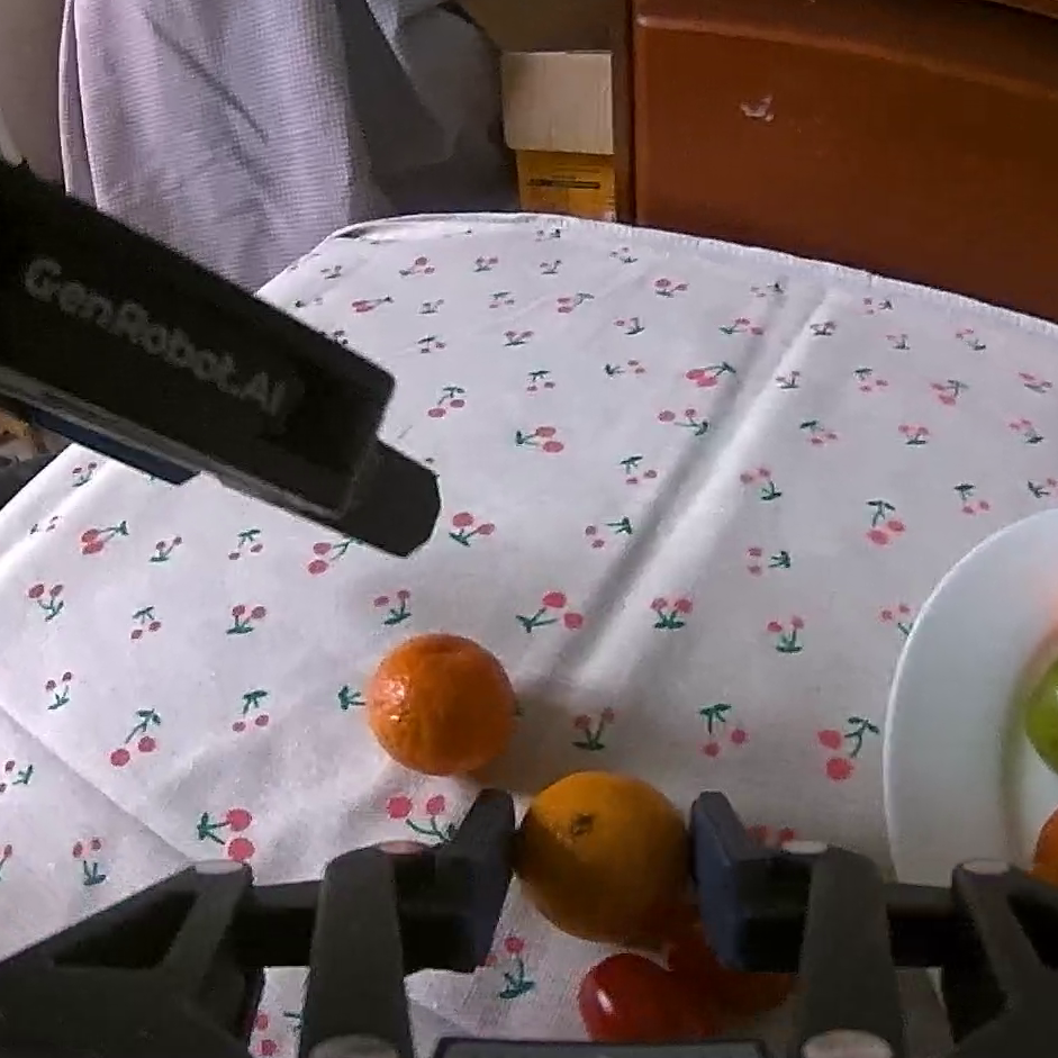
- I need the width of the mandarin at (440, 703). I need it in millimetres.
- 33 millimetres
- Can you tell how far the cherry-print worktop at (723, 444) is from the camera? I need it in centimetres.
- 25.9 centimetres
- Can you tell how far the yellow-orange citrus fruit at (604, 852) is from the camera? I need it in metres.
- 0.134 metres
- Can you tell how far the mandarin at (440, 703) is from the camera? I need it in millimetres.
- 171 millimetres
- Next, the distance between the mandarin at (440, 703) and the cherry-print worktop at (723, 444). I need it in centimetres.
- 13.5 centimetres
